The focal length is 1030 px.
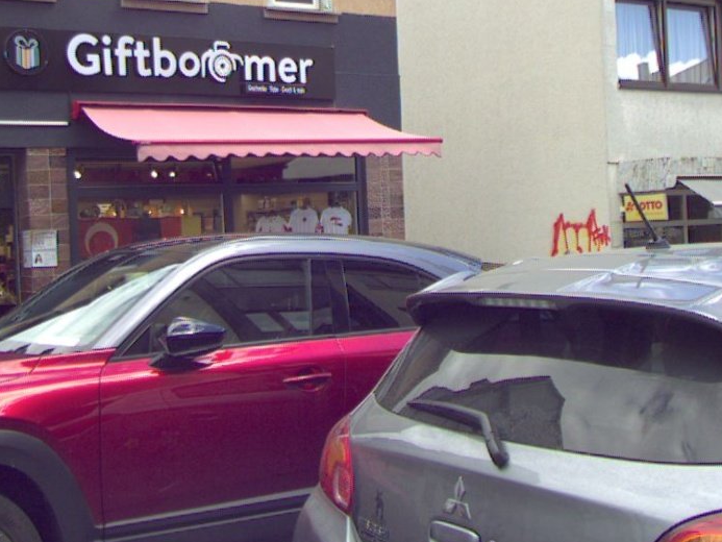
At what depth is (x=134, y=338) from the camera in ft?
12.7

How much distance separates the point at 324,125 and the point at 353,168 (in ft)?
5.77

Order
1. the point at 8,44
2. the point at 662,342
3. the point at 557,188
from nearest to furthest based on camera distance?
the point at 662,342
the point at 8,44
the point at 557,188

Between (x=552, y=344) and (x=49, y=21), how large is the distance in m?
10.4

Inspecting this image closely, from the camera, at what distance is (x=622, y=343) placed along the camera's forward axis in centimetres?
233

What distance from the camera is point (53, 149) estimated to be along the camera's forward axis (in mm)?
11861

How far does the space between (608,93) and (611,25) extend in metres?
1.48

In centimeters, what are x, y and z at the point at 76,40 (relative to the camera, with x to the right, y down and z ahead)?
(-340, -265, 1192)

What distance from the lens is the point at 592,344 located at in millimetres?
2389

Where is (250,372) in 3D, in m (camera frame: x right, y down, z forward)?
(-0.45, 0.39, 4.08)

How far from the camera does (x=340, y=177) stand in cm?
1432

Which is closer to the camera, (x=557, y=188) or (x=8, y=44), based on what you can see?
(x=8, y=44)

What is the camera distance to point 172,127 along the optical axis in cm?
1152

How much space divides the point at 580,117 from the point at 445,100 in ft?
11.7

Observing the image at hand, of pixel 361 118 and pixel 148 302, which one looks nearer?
pixel 148 302

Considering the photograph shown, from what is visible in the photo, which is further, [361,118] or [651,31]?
[651,31]

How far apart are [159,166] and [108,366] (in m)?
12.4

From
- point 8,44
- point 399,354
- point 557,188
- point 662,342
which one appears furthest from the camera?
point 557,188

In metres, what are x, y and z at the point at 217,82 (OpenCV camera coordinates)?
(-1.87, -2.33, 13.11)

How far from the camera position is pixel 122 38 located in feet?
40.6

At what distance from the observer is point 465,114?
20.1 meters

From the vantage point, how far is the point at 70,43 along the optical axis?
38.9 feet

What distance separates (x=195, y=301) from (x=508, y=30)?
48.3ft
